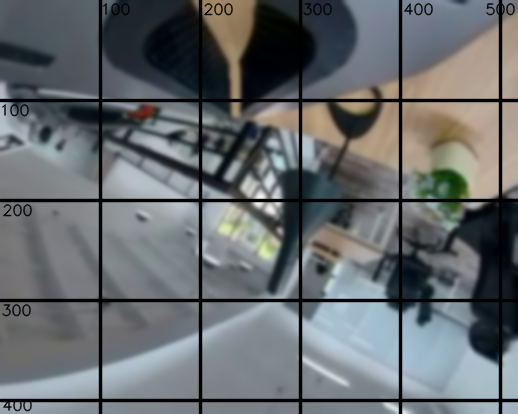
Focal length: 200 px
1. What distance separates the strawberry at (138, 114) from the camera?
0.17 m
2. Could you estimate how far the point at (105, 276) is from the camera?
3.11 m
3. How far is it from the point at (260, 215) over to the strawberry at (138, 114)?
1.58 m
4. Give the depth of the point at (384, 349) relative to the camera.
3.71 m
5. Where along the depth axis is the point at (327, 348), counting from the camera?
4.16 m
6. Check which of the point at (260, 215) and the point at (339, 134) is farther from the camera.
the point at (260, 215)
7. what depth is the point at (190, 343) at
1.50 m
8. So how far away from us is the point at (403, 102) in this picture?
0.39 m
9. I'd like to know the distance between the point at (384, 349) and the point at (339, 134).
5.44 m
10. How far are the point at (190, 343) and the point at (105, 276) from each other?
2.88 m
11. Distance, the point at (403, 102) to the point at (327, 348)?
5.44 m
